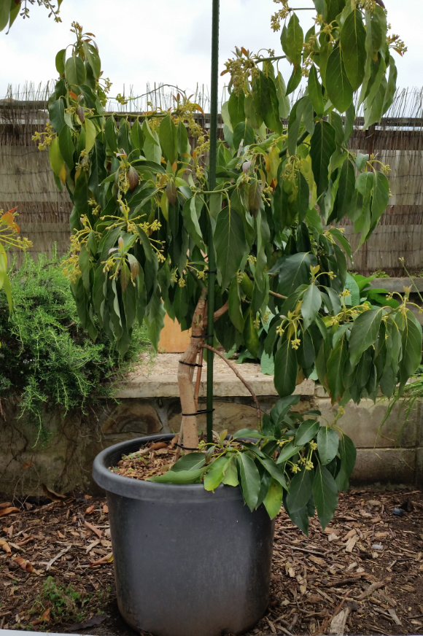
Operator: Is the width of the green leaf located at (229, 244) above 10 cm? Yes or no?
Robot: No.
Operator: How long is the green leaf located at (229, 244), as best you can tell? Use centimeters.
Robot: 20.8 cm.
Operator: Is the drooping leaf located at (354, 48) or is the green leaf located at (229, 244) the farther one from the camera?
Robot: The green leaf, by depth.
